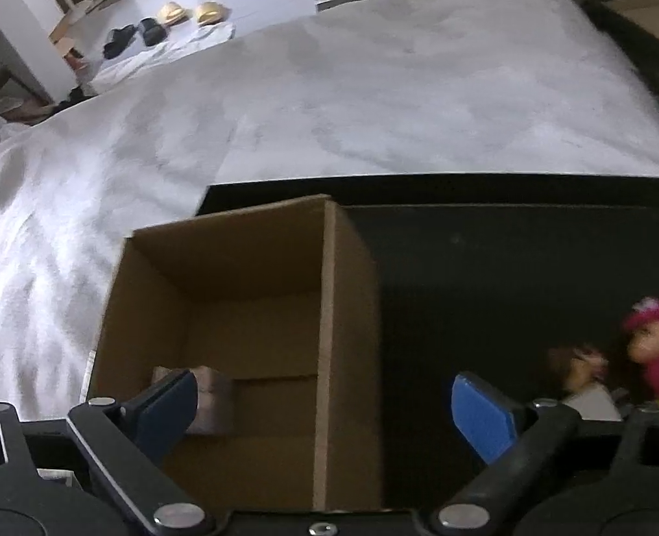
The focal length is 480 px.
nearer to lens (the white bedspread at [309, 91] / the spot at pixel [125, 284]) ... spot at pixel [125, 284]
range the white bedspread at [309, 91] to the spot at pixel [590, 63] (centimetres) ... 30.1
more remote of the spot at pixel [89, 67] and the spot at pixel [612, 332] ... spot at pixel [89, 67]
the spot at pixel [611, 129] observed depth (centimetres) ... 35.0
real distance the spot at pixel [432, 461] to the spot at pixel [89, 67] (centimetres) ... 212.2
estimated 3D distance, the spot at pixel [612, 332] to the spot at pixel [363, 109] (centimetres) ... 31.3
further back: the spot at pixel [590, 63] or the spot at pixel [432, 461] ... spot at pixel [590, 63]
